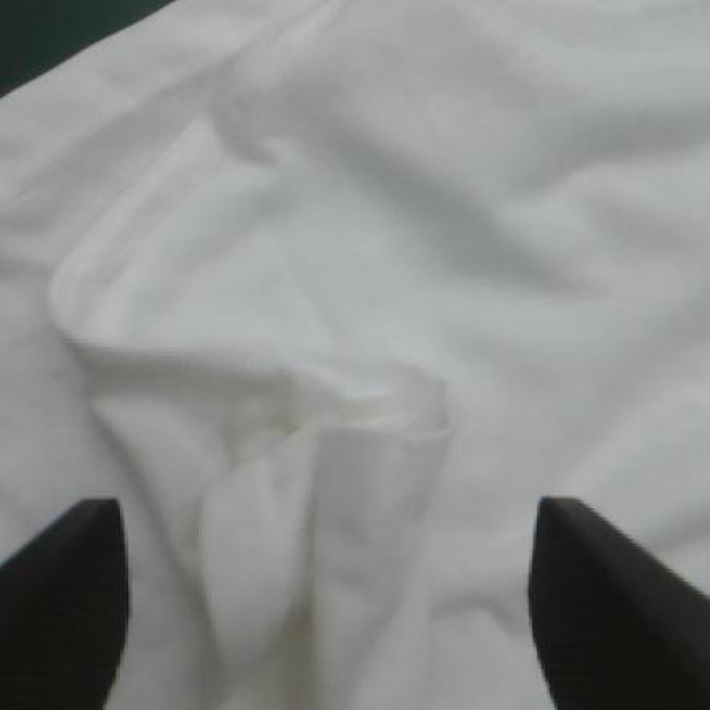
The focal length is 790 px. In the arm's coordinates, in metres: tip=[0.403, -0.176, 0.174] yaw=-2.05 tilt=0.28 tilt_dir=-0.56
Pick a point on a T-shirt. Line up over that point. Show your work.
T-shirt: at (350, 435)
Where the gripper would land: (325, 444)
Error right in the picture ≈ 0.006 m
Error up in the picture ≈ 0.003 m
Picture right, in the arm's axes = (cos(yaw), sin(yaw)) = (cos(-2.05), sin(-2.05)) = (-0.461, -0.887)
Picture up, in the arm's axes = (-sin(yaw), cos(yaw)) = (0.887, -0.461)
Move = error right × picture right + error up × picture up = 0.006 × (-0.461, -0.887) + 0.003 × (0.887, -0.461) = (0.000, -0.007) m
Goal = tip + move = (0.403, -0.176) + (0.000, -0.007) = (0.403, -0.183) m
Distance to move = √(0.000² + (-0.007)²) = 0.007 m
Lined up before the move (within 0.02 m)? 0.007 < 0.02, so yes
